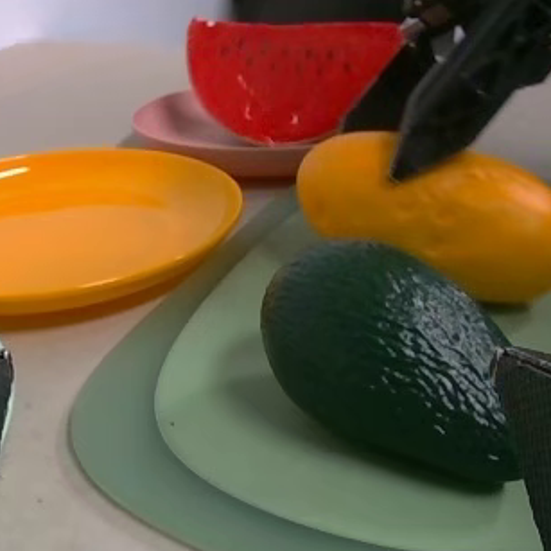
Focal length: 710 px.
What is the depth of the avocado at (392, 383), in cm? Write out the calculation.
Real size ≈ 5.1 cm
Opposite edges: (364, 445), (442, 277)
Size in pixels = √((442 − 364)² + (445 − 277)²) = 185 px
Depth = focal length × real size ÷ size in pixels = 710 × 5.1 ÷ 185 = 19.6 cm
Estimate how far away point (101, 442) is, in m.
0.223
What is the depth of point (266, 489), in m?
0.200
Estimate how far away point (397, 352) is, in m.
0.179
